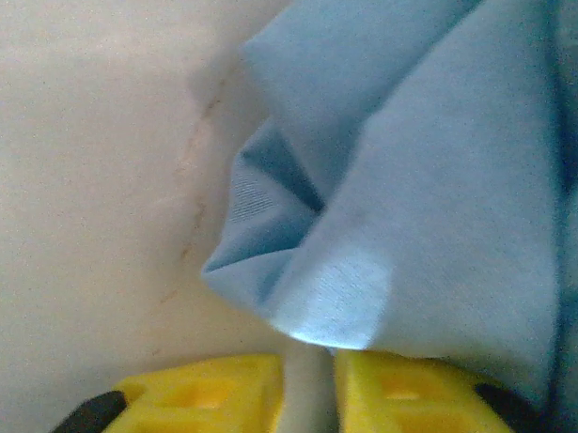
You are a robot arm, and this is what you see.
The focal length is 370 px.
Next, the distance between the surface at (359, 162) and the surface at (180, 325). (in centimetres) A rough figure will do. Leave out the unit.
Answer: 5
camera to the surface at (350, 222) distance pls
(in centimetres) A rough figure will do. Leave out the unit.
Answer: 6
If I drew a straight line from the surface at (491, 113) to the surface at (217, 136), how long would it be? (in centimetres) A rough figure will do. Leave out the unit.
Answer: 5
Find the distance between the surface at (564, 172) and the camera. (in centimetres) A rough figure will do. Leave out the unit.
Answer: 6
